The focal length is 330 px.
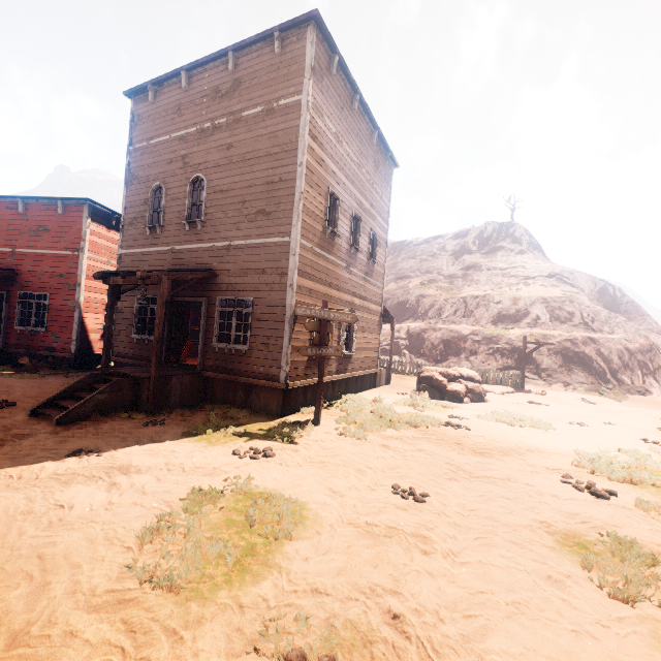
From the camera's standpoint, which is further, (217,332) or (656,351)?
(656,351)

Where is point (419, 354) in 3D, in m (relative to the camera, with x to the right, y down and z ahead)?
(6.70, 1.82, 24.78)

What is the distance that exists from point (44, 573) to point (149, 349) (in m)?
9.34

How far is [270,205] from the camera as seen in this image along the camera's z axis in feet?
31.4

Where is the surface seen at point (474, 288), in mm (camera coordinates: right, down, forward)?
(14917, -4331, 34219)

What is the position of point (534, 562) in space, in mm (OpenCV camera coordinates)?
(2416, 2746, 3914)

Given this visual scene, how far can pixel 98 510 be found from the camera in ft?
13.8

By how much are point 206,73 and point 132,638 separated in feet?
46.3

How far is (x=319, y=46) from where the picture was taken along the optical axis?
959 cm

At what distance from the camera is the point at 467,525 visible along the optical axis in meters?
4.59

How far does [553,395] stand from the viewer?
17016 millimetres

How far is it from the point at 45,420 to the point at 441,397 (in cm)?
1296

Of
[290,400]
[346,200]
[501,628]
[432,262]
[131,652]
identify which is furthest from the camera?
[432,262]

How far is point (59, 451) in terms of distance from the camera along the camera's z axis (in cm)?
586

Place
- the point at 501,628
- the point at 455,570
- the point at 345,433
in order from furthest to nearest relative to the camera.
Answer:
the point at 345,433
the point at 455,570
the point at 501,628

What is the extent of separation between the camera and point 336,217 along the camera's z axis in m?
11.3

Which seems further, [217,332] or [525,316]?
[525,316]

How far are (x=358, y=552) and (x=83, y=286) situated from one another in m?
14.5

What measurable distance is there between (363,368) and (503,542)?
1020 centimetres

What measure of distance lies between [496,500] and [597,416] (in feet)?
34.9

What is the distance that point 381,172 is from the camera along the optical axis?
589 inches

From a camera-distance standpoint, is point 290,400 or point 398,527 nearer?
point 398,527

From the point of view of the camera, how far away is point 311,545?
3898 millimetres
